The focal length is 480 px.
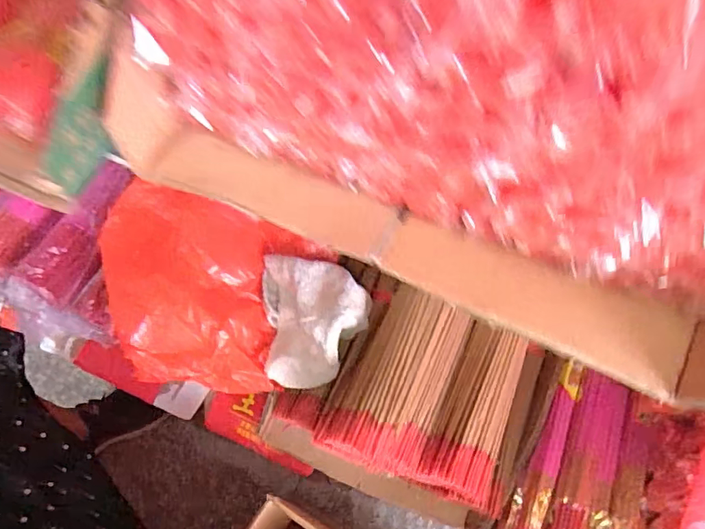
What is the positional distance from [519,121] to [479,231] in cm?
7.4

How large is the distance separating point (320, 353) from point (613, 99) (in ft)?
1.50

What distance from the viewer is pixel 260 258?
62.9 cm

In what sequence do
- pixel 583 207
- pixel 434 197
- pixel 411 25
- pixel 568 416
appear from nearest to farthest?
pixel 411 25 → pixel 583 207 → pixel 434 197 → pixel 568 416

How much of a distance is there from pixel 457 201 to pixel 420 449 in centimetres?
39.8

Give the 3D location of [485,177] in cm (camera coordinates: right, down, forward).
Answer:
(5.1, -3.3, 20.0)

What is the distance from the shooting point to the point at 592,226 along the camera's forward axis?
0.19 meters

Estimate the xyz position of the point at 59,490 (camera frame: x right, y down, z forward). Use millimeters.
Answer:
(-307, 237, 453)

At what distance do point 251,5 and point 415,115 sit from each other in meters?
0.07

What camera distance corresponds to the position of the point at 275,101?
0.21 metres

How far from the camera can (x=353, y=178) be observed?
24.0cm

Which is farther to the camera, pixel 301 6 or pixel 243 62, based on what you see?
pixel 243 62

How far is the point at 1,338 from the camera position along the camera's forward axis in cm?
57.3

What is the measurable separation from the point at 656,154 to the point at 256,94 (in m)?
0.15

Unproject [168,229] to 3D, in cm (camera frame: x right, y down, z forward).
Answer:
(-23.5, -4.3, 59.7)

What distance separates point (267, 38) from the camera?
0.606 ft

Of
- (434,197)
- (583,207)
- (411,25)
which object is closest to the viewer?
(411,25)

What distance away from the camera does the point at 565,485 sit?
22.18 inches

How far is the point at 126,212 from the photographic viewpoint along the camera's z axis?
588mm

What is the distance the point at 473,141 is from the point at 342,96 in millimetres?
54

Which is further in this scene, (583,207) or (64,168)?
(64,168)

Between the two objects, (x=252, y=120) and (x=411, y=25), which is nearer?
(x=411, y=25)

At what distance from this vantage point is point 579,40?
134mm
